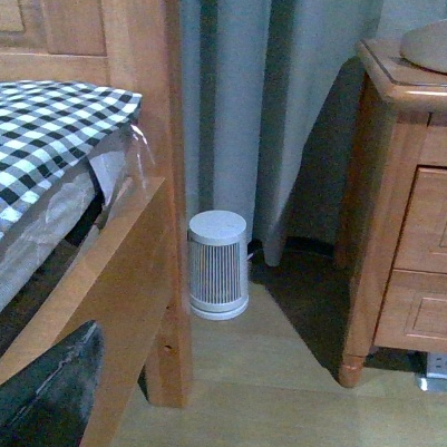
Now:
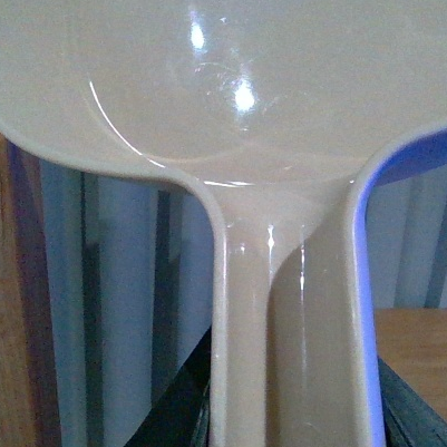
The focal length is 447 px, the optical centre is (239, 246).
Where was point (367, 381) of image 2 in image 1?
moved
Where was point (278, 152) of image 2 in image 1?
out of view
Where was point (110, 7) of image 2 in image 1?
out of view
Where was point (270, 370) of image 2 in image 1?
moved
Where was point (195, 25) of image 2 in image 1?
out of view
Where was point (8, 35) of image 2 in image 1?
out of view
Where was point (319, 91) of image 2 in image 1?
out of view
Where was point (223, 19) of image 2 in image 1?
out of view
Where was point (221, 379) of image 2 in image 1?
moved
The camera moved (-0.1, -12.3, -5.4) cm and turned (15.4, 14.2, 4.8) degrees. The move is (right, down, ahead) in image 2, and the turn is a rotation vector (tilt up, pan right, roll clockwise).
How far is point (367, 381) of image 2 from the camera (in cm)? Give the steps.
Match in image 1: it moved, so can't triangulate
Depth ≈ 7.0 cm
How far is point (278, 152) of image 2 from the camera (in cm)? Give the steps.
Match in image 1: out of view, so can't triangulate
Depth ≈ 17.5 cm
